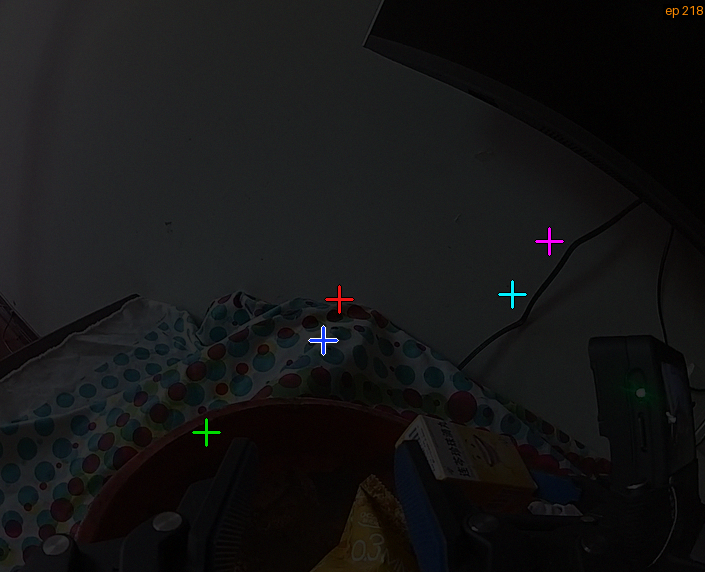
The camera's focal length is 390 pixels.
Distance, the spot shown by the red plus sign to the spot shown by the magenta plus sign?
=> 267 mm
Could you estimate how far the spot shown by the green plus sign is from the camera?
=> 220 mm
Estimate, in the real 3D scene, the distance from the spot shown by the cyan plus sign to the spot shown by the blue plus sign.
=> 223 mm
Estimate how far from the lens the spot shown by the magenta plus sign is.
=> 393 mm
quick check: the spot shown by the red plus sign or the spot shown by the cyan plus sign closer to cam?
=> the spot shown by the cyan plus sign
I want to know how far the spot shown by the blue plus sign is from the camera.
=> 384 mm
